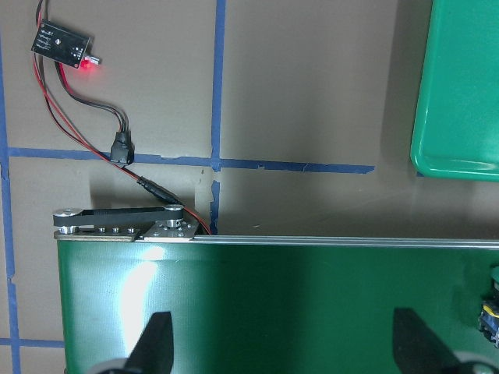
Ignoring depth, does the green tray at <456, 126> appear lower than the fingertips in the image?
No.

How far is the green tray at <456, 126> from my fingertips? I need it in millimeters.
It measures 365mm.

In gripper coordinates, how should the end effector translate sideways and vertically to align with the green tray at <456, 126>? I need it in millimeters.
Move 222mm right and 99mm up.

